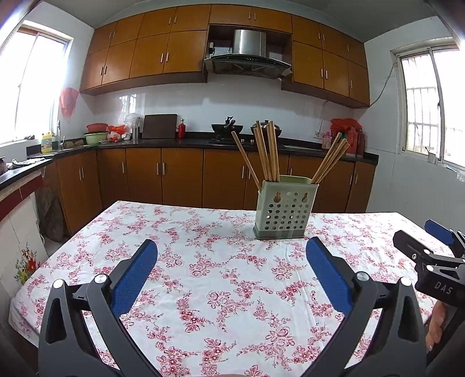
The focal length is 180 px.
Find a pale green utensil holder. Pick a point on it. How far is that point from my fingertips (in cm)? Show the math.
Where the fingertips would meet: at (231, 235), depth ~ 13.1 cm
Pale green utensil holder: at (284, 204), depth ~ 38.4 cm
Forward = object depth - fingertip depth = 38.4 - 13.1 = 25.3 cm
Right of the fingertips ~ 11.7 cm
Down from the fingertips ~ 0.2 cm
Distance = sqrt(forward**2 + right**2 + down**2) = sqrt(25.3**2 + 11.7**2 + 0.2**2) = 27.9 cm
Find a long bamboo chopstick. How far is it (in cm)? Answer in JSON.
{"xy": [262, 152], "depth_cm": 32.3}
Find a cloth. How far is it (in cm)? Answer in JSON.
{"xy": [225, 301], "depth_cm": 22.9}
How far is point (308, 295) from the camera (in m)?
0.238
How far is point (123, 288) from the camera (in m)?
0.064
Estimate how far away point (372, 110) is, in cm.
155.3
